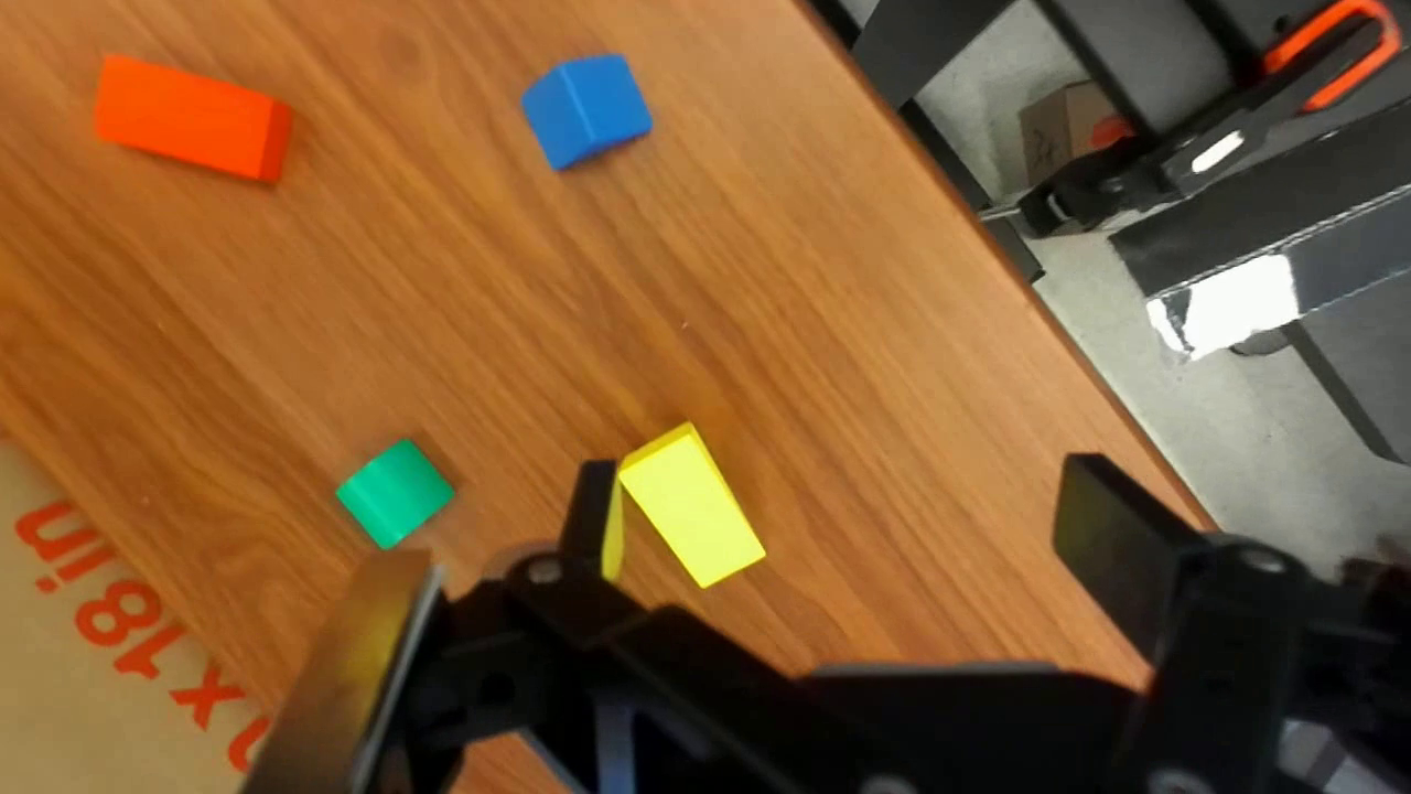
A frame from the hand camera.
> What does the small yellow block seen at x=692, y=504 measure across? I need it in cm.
3.3 cm or so.
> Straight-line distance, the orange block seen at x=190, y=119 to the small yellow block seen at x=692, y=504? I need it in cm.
I get 22.2 cm.
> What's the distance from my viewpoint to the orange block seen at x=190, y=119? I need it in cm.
28.1 cm from the camera.
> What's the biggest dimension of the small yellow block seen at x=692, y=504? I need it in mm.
It measures roughly 60 mm.
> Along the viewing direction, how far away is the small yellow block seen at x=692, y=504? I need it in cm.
It's roughly 29.9 cm from the lens.
